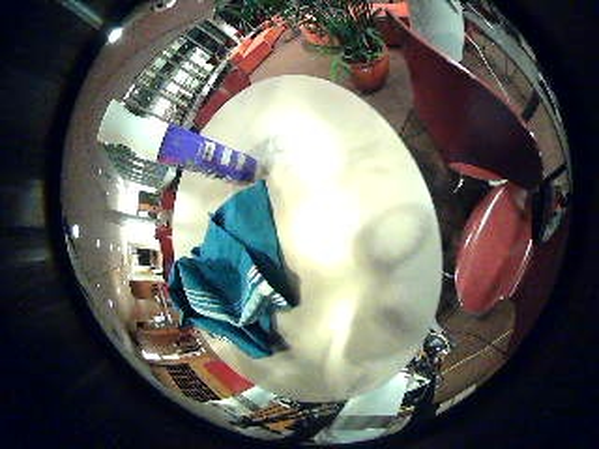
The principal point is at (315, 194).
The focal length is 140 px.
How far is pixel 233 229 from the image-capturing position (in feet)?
0.677

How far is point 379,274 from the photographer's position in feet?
0.376

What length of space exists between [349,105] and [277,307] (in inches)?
10.91

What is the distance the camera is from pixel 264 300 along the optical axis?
0.395 ft

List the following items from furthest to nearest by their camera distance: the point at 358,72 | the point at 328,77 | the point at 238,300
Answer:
1. the point at 328,77
2. the point at 358,72
3. the point at 238,300

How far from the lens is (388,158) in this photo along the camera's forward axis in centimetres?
13.4

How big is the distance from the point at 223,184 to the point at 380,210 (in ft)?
0.996

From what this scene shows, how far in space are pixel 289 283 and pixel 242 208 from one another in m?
0.134

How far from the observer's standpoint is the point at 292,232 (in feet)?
0.546

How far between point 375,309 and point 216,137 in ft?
1.764

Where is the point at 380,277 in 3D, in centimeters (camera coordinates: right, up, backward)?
(5.9, -8.6, -11.3)

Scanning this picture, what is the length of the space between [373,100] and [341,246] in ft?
4.103

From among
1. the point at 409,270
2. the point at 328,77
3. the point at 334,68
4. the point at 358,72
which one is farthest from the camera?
the point at 328,77

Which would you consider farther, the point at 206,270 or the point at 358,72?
the point at 358,72

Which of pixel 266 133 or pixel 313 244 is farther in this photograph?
pixel 266 133

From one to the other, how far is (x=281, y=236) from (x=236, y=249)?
8.5cm

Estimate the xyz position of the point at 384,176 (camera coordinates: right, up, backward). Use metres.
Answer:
(0.066, 0.012, -0.132)

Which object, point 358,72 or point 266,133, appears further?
point 358,72

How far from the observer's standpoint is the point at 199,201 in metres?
0.328

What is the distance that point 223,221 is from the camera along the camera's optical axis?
0.225 metres

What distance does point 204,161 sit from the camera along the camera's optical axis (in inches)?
5.54

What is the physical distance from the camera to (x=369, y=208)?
0.133 meters

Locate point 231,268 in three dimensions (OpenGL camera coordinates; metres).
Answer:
(-0.141, -0.129, -0.183)
